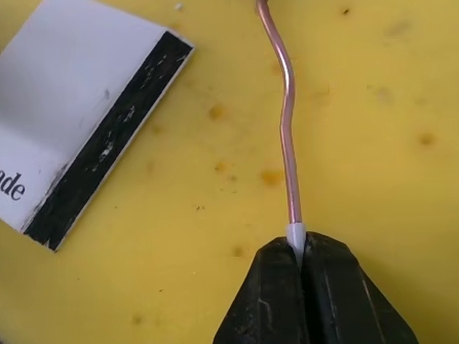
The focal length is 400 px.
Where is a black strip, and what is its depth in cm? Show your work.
Position in the image: (82, 179)
Edge pixels: (39, 241), (178, 38)
Size in pixels = sqrt((178 - 39)**2 + (241 - 38)**2) = 246 px
Real size ~ 8.2 cm
Depth = focal length * real size / size in pixels = 400 * 8.2 / 246 = 13.3 cm
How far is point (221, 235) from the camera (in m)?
0.115
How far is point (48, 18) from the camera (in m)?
0.158
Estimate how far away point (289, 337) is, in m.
0.063
